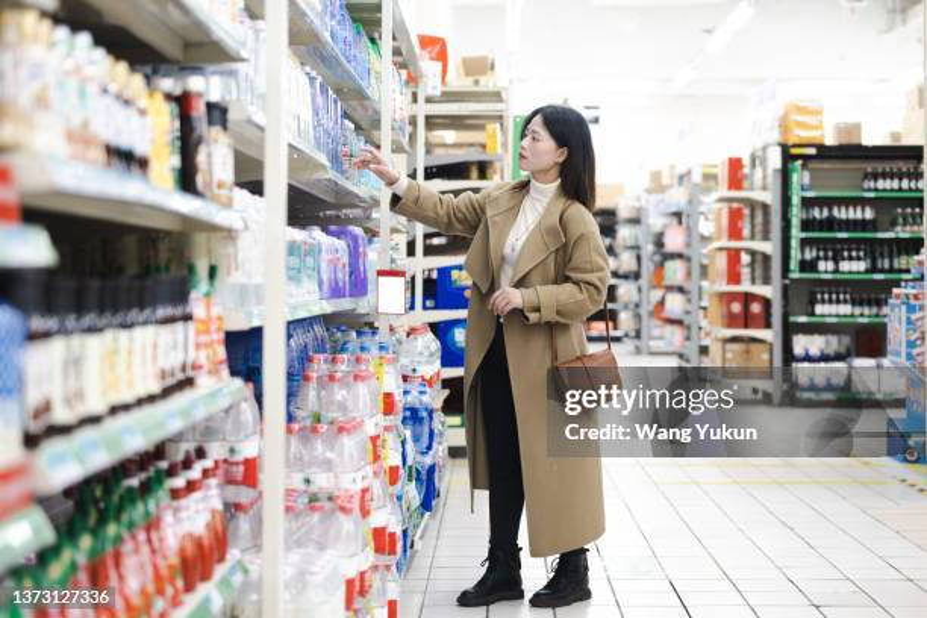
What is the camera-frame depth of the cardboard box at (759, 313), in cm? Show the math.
Edges: (757, 295), (757, 328)
True size across the line of sight ≈ 33.8 cm
Size in pixels = 328 - 295 = 33 px
Focal length ≈ 1040 px
Depth = focal length * true size / size in pixels = 1040 * 33.8 / 33 = 1065.2 cm
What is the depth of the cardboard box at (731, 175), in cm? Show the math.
Edges: (733, 156), (733, 191)
True size across the line of sight ≈ 36.3 cm
Size in pixels = 191 - 156 = 35 px
Depth = focal length * true size / size in pixels = 1040 * 36.3 / 35 = 1078.6 cm
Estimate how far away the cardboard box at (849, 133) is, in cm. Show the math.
Edges: (833, 133), (862, 133)
True size across the line of sight ≈ 27.9 cm
Size in pixels = 862 - 833 = 29 px
Depth = focal length * true size / size in pixels = 1040 * 27.9 / 29 = 1000.6 cm
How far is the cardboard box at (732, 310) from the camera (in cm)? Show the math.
Edges: (734, 292), (734, 328)
True size across the line of sight ≈ 36.5 cm
Size in pixels = 328 - 292 = 36 px
Depth = focal length * true size / size in pixels = 1040 * 36.5 / 36 = 1054.4 cm
